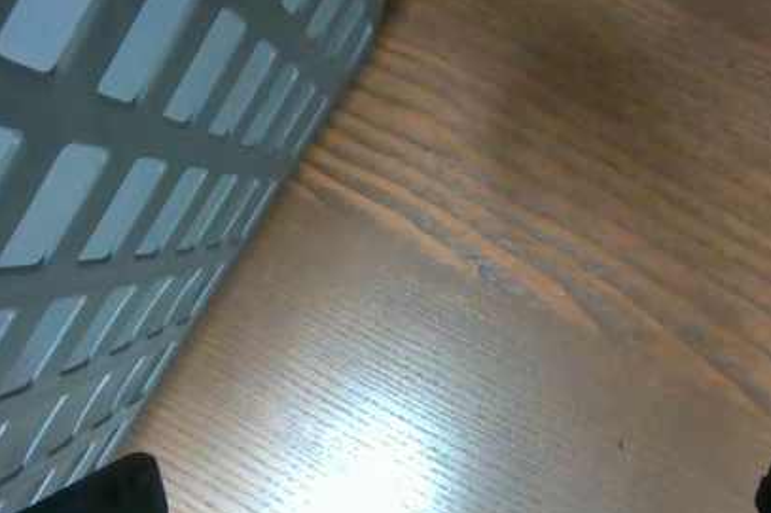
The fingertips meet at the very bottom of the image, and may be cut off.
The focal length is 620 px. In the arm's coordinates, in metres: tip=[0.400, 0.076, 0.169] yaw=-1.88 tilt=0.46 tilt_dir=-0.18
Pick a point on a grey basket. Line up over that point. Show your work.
Grey basket: at (99, 74)
Where the gripper would land: (476, 349)
Error right in the picture: about -0.066 m
Error up in the picture: about 0.069 m
Picture right, in the arm's axes = (cos(yaw), sin(yaw)) = (cos(-1.88), sin(-1.88)) = (-0.304, -0.953)
Picture up, in the arm's axes = (-sin(yaw), cos(yaw)) = (0.953, -0.304)
Move = error right * picture right + error up * picture up = -0.066 * (-0.304, -0.953) + 0.069 * (0.953, -0.304) = (0.086, 0.042) m
New position = tip + move = (0.400, 0.076) + (0.086, 0.042) = (0.486, 0.118) m
Length of the move = sqrt(0.086^2 + 0.042^2) = 0.096 m
Lined up before moving (within 0.02 m)? 0.096 >= 0.02, so no
